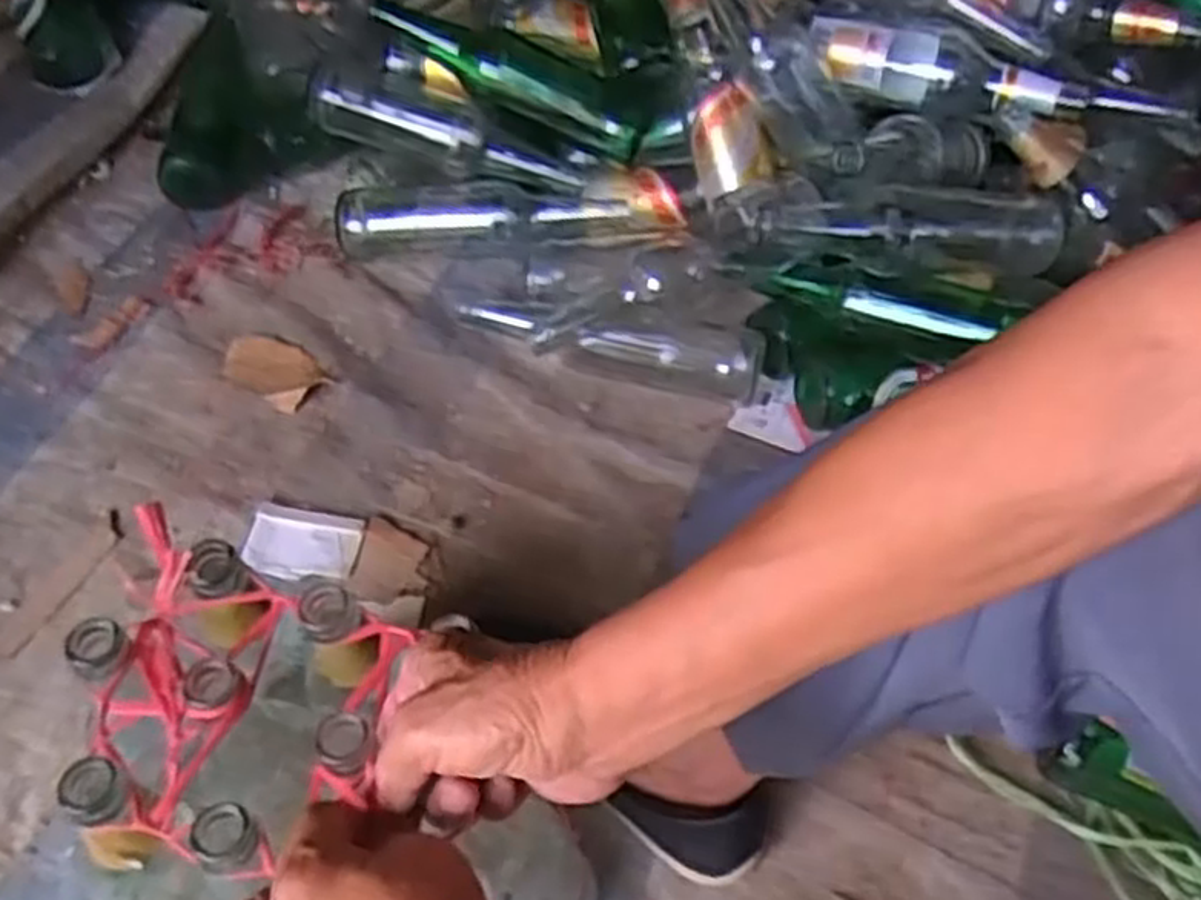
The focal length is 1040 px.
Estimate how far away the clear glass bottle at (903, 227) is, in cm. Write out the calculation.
Edges: (740, 213), (1066, 239)
True span ≈ 25.5 cm
Apparent span = √((1066 - 740)² + (239 - 213)²) = 327 px
Depth = focal length · true span / apparent span = 1040 · 25.5 / 327 = 81.1 cm
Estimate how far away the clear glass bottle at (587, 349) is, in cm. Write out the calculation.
Edges: (453, 309), (758, 371)
True span ≈ 27.1 cm
Apparent span = √((758 - 453)² + (371 - 309)²) = 311 px
Depth = focal length · true span / apparent span = 1040 · 27.1 / 311 = 90.6 cm
